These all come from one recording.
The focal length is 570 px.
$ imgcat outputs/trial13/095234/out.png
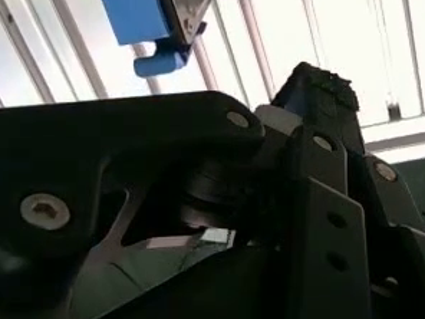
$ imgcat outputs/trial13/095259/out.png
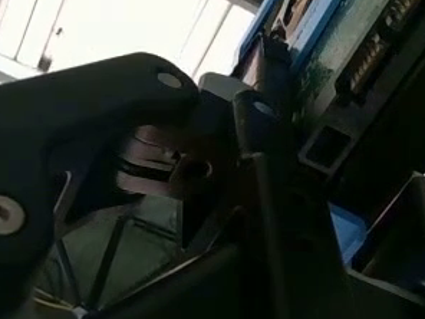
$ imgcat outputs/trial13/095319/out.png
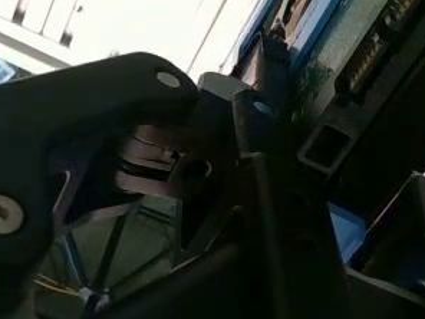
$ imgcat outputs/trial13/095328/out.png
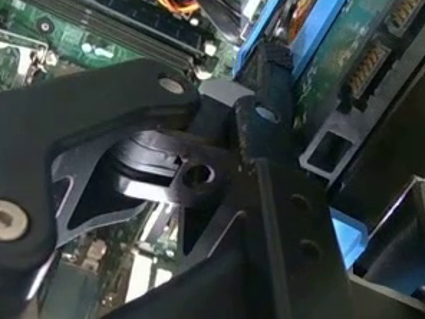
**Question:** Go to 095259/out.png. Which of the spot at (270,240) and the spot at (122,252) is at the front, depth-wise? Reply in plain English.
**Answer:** Of the spot at (270,240) and the spot at (122,252), the one in front from the camera's view is the spot at (270,240).

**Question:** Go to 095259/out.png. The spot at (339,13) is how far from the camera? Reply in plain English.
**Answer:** The camera sees the spot at (339,13) at a depth of 5.5 inches.

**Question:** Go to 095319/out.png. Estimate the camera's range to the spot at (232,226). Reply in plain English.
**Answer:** The spot at (232,226) has a depth from the camera of 3.7 inches.

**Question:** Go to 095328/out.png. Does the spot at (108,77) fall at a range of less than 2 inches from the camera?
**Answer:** No.

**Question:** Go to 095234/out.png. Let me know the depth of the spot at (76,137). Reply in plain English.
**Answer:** The spot at (76,137) has a depth from the camera of 3.6 inches.

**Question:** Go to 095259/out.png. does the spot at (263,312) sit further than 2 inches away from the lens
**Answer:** Yes.

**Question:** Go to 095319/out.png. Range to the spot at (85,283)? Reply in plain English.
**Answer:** The spot at (85,283) lies at roughly 54.2 inches from the camera.

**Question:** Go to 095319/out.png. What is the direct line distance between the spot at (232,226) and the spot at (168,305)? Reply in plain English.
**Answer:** Between the spot at (232,226) and the spot at (168,305), the distance is 0.9 inches.

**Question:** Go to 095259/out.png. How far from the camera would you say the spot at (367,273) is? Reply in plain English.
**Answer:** The distance from the camera to the spot at (367,273) is 4.8 inches.

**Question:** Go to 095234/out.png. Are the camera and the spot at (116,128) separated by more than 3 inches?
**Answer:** Yes.

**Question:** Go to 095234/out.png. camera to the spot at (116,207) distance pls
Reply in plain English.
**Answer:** The distance from the camera to the spot at (116,207) is 3.9 inches.

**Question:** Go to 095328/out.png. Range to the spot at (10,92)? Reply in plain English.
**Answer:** The distance between the lens and the spot at (10,92) is 3.6 inches.

